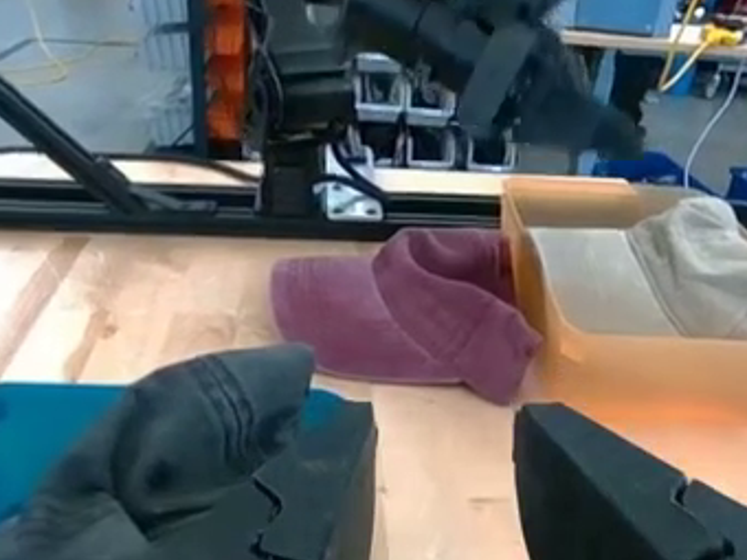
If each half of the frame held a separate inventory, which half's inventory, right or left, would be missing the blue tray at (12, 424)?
right

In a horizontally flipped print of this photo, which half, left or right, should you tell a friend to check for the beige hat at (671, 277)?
left

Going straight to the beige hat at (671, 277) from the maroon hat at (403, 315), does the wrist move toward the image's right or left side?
right

